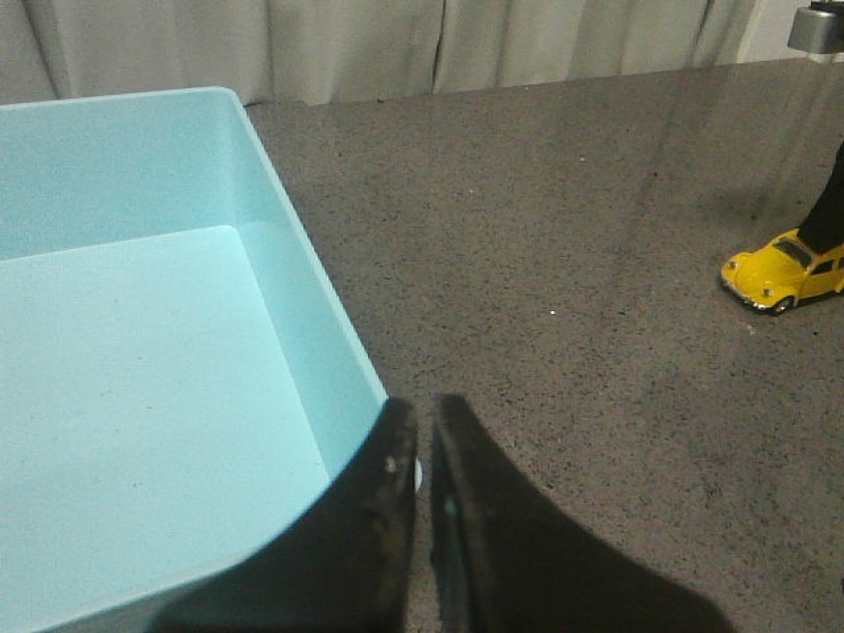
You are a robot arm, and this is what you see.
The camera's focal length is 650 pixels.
Measuring the yellow beetle's sideways offset from the gripper along the camera's left-to-right axis, is it positive or negative? Return JSON.
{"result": "positive"}
Which half of the frame is the worse place to drop a tool that must not touch the yellow beetle, right or left? Return JSON.
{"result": "right"}
If you stood in front of the camera, facing it, which way, left or right, would you turn your head to look straight at the blue box @ <191, 388>? Return JSON.
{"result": "right"}
